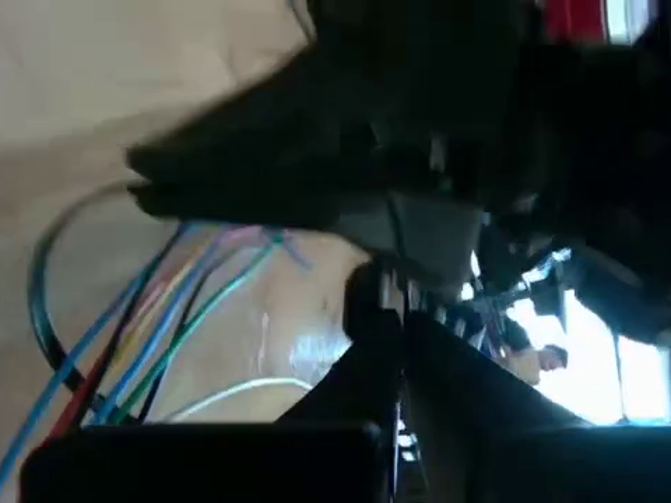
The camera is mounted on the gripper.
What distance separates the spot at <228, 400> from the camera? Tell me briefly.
About 18.7 centimeters from the camera.

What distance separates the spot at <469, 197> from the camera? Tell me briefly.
About 12.0 centimeters from the camera.

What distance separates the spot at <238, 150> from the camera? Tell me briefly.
About 10.1 centimeters from the camera.

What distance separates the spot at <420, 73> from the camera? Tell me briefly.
About 10.7 centimeters from the camera.

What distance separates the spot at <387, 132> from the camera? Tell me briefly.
About 10.8 centimeters from the camera.

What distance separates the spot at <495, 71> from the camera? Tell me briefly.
About 10.6 centimeters from the camera.

